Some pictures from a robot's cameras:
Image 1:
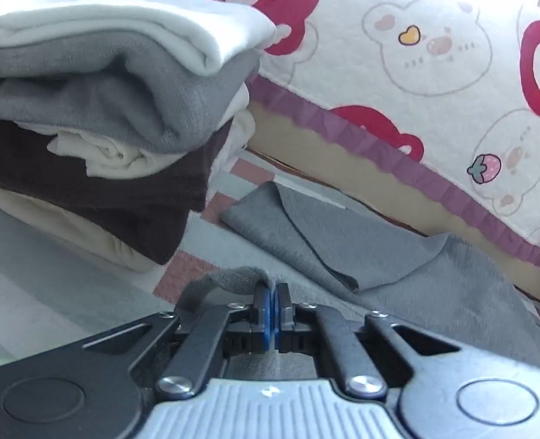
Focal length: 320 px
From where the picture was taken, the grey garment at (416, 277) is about 47.4 centimeters away.
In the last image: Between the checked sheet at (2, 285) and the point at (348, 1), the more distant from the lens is the point at (348, 1).
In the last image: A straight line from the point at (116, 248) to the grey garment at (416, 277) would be 42.8 centimeters long.
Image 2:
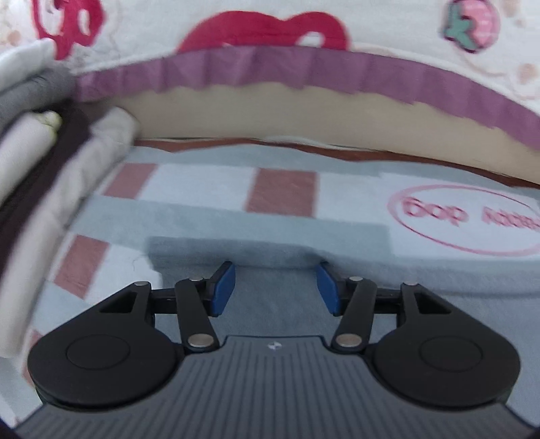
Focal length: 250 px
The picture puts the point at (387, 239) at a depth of 23.0 centimeters.
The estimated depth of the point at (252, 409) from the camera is 4.1 centimeters.
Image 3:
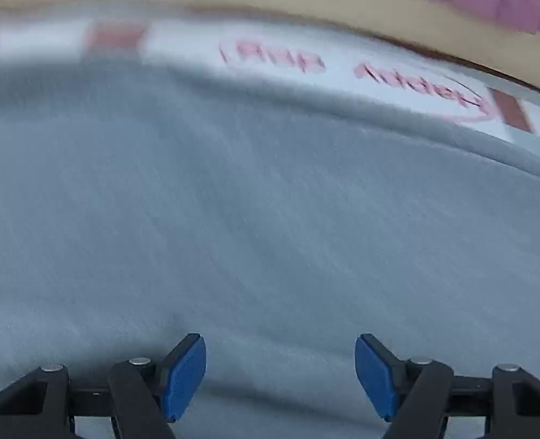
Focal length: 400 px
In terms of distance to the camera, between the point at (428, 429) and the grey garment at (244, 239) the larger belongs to the grey garment at (244, 239).
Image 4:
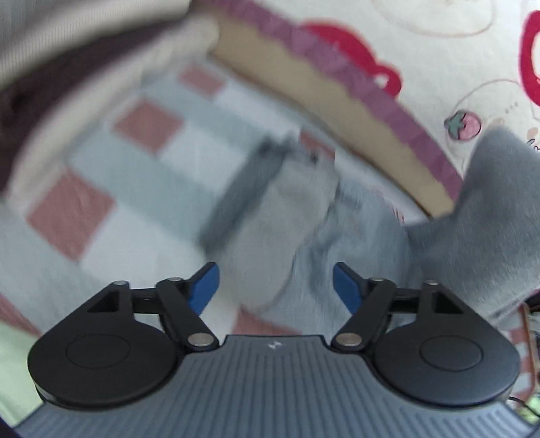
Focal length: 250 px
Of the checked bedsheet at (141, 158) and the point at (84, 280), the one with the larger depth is the checked bedsheet at (141, 158).
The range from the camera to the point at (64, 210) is 14.4 centimeters.
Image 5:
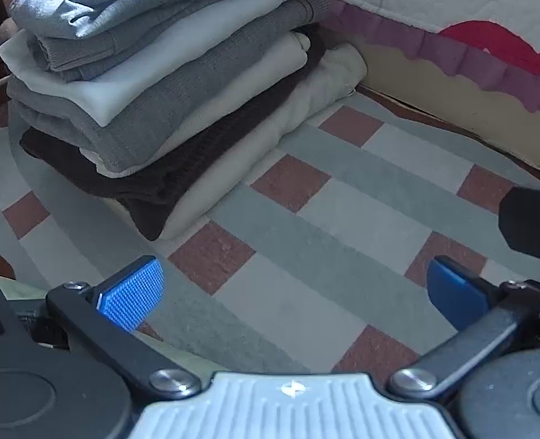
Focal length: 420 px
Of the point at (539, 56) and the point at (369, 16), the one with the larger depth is the point at (369, 16).
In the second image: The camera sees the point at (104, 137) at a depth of 29.1 centimeters.
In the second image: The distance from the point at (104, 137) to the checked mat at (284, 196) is 27.1 centimeters.
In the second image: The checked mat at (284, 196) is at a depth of 27.2 centimeters.
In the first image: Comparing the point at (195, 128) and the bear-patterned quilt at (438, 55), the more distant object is the bear-patterned quilt at (438, 55).
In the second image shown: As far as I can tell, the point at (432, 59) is 18.9 centimeters from the camera.
